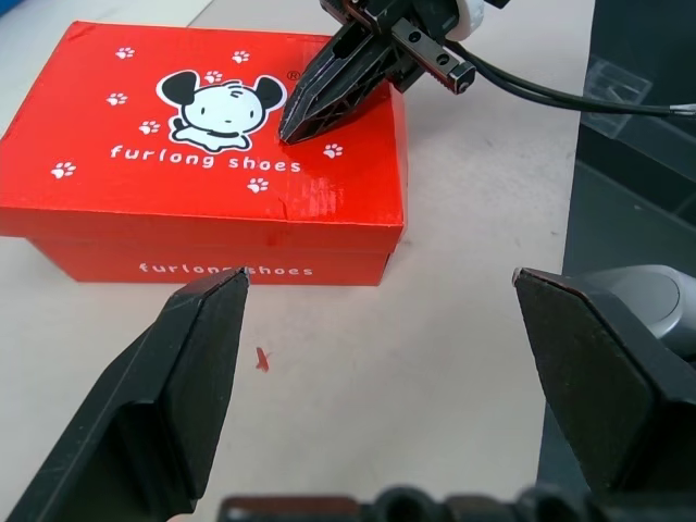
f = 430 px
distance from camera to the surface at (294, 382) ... 0.25 m.
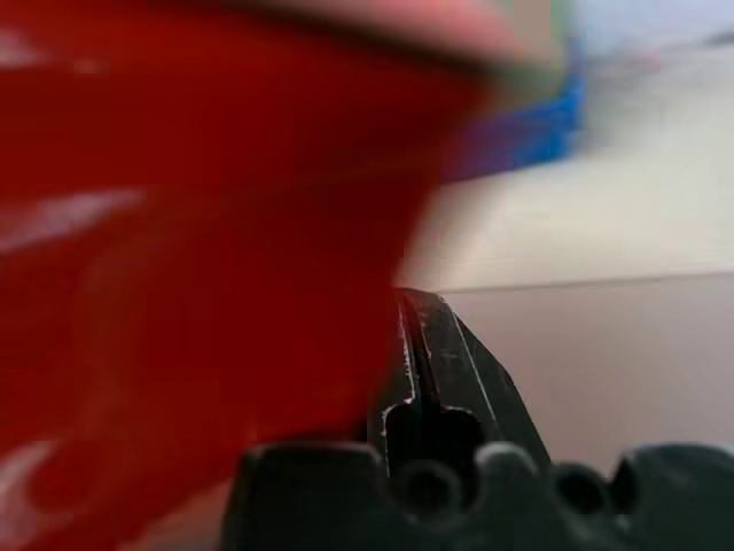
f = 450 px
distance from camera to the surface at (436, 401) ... 0.07 m.
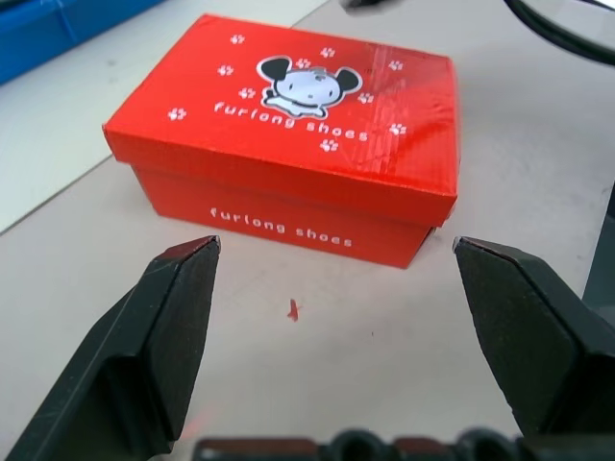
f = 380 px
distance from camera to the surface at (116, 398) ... 0.06 m.
